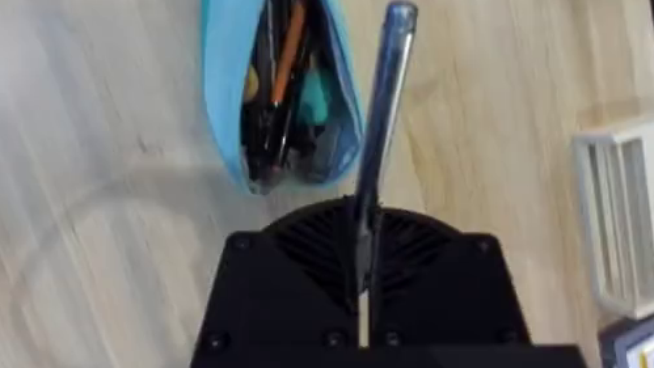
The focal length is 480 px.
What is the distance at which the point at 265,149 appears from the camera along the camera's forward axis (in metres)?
0.355

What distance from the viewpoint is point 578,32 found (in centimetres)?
46.5

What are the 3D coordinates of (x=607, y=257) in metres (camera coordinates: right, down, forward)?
(0.296, 0.078, 0.490)

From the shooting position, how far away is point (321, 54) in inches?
14.24

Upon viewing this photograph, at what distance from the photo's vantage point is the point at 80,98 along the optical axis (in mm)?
353

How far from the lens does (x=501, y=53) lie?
443 mm

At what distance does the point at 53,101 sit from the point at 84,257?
0.114 m

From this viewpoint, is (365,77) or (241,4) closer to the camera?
(241,4)

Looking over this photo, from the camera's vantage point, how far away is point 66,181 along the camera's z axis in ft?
1.170

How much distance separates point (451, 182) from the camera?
0.443 meters

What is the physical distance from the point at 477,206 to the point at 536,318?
0.143 m

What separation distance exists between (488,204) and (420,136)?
0.328 feet

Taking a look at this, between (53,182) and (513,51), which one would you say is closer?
(53,182)

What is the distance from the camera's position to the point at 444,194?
44.3 cm

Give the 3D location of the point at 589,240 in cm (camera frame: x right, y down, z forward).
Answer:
(27.7, 6.0, 49.2)

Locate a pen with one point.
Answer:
(380, 139)

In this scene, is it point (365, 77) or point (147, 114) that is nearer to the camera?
point (147, 114)

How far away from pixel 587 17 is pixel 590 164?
0.491 ft
